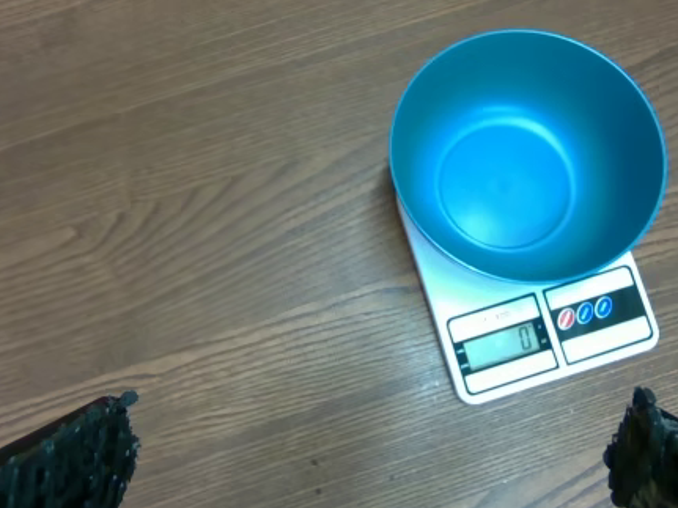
> The surface at (136,139) nearer to the lens than the surface at (647,178)?
No
> What's the distance from my viewpoint to the surface at (29,41)? A rough figure will do. Say it as you would aloud.
Forty-eight centimetres
> How far back from the lens is the surface at (615,381)? A rough figure will do. Say it as you would aloud.
Thirty-six centimetres
> From where this photo was taken, how far away is the surface at (90,125)? A rough figure will do. Say it as you would aloud.
Forty-five centimetres
> Distance of the surface at (180,367) from the lens? A rough figure will do. Say it as you would aloud.
Thirty-nine centimetres
> Is the surface at (540,362) more distant from the camera than 17 centimetres?
Yes
